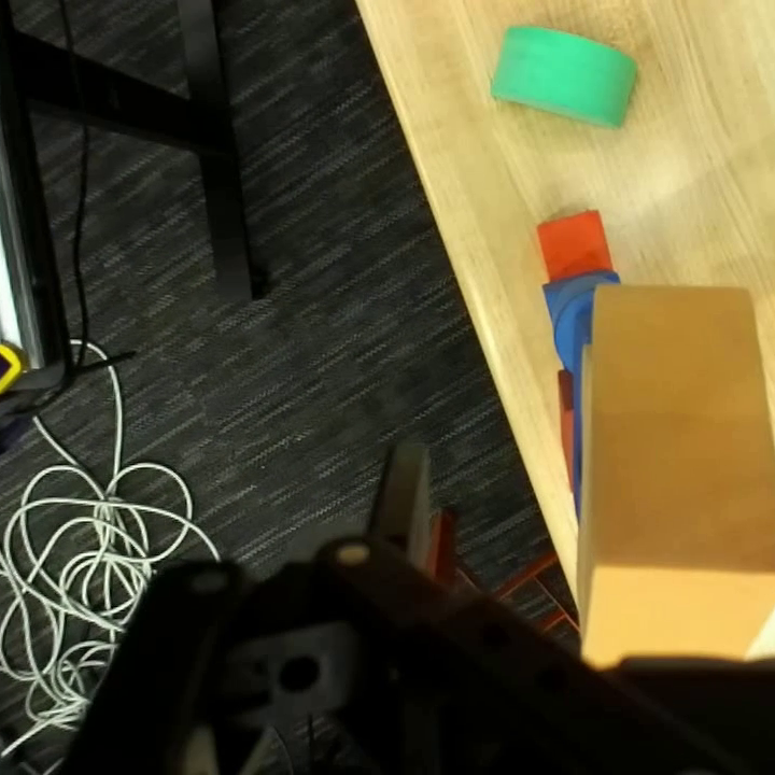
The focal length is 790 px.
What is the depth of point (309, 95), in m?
1.397
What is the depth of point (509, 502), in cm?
153.0
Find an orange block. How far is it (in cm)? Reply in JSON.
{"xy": [574, 249], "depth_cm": 45.1}
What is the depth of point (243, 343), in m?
1.476
